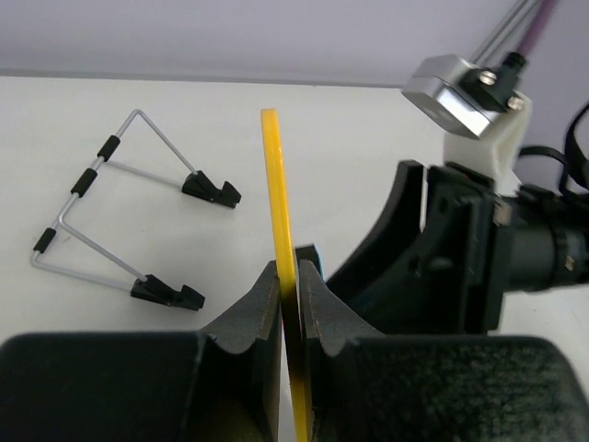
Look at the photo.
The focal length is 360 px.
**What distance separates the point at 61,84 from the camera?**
About 48.6 centimeters

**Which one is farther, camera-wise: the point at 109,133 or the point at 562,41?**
The point at 562,41

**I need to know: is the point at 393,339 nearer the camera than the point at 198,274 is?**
Yes

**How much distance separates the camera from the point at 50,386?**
About 3.1 centimeters

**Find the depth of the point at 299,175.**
About 54.8 centimeters

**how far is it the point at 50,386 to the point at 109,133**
About 51.3 centimeters

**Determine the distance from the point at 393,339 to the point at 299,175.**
About 52.2 centimeters

